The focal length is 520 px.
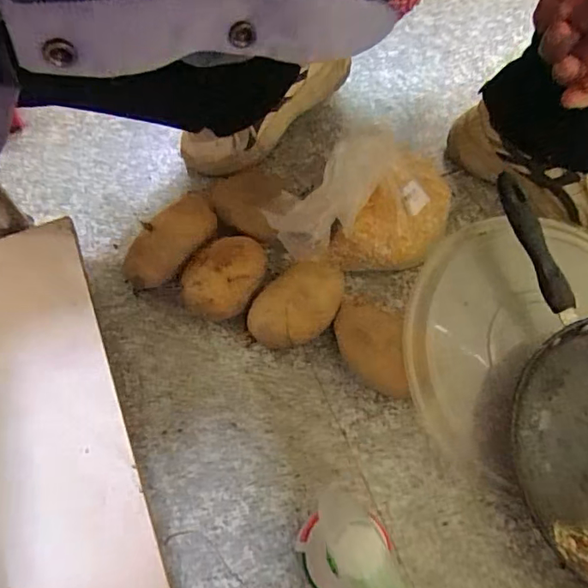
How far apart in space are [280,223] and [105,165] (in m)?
0.305

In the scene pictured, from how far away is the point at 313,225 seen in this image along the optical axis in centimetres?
49.8

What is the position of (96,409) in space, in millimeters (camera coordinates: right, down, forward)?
(-159, 93, 422)

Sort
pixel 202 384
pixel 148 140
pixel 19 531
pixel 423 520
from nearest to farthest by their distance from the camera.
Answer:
1. pixel 19 531
2. pixel 423 520
3. pixel 202 384
4. pixel 148 140

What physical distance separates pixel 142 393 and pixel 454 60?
0.628 meters

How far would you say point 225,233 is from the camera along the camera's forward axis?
0.596 meters

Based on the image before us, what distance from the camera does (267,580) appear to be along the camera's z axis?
462mm

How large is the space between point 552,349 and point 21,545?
464 mm

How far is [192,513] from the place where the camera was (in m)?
0.487

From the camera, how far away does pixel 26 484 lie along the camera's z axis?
0.389m

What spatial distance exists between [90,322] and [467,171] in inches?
19.01

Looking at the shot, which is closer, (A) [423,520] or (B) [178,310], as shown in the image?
(A) [423,520]

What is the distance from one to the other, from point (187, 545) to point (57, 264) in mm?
281

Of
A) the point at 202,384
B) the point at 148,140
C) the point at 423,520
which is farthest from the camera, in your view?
the point at 148,140

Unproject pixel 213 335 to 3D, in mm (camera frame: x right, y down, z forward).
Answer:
(-89, 46, 573)

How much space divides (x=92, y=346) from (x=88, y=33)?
1.040ft

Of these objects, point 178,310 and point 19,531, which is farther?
point 178,310

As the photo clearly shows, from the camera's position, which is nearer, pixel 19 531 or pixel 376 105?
pixel 19 531

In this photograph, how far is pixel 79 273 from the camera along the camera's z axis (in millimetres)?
478

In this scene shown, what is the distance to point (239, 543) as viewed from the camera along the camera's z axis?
47.8cm

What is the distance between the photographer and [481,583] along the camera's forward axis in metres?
0.455

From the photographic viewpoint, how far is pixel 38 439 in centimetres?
40.7

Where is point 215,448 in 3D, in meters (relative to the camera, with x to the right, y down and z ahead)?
(-0.077, 0.153, 0.516)
